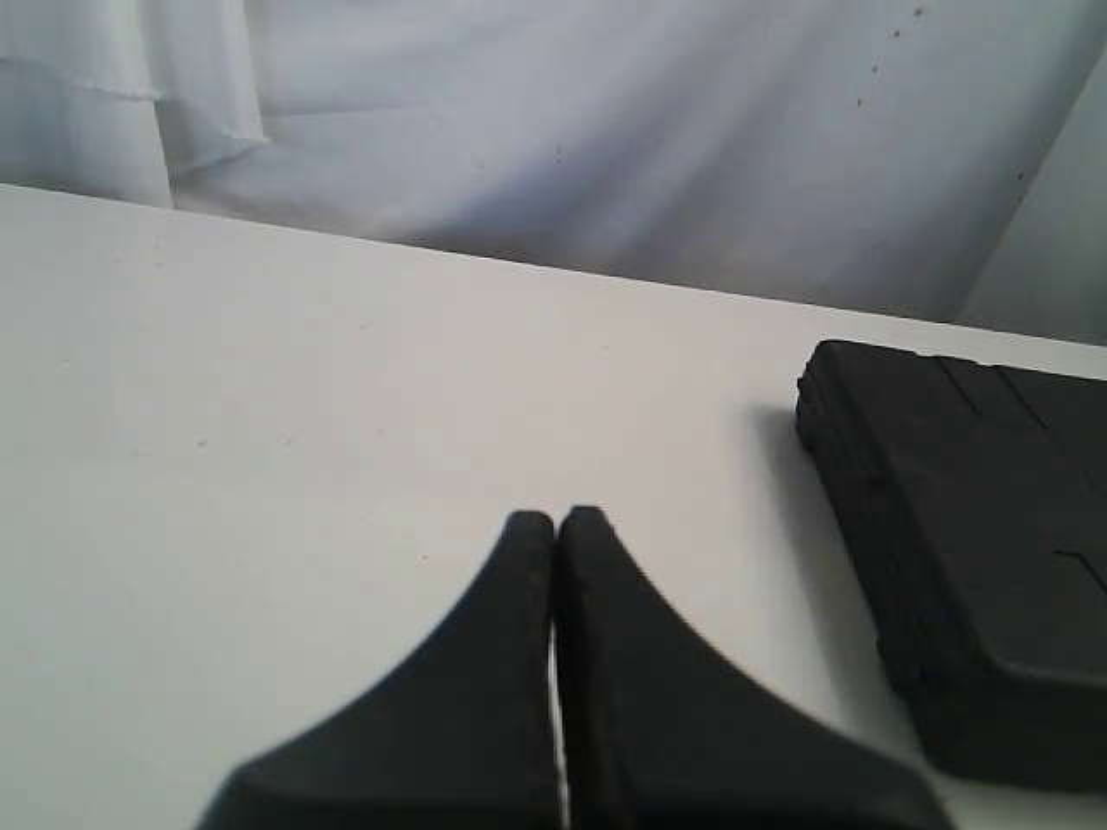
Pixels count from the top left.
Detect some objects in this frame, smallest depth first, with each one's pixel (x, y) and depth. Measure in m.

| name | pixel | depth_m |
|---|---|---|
| black plastic case | [969, 500] | 0.392 |
| white curtain | [938, 159] | 0.860 |

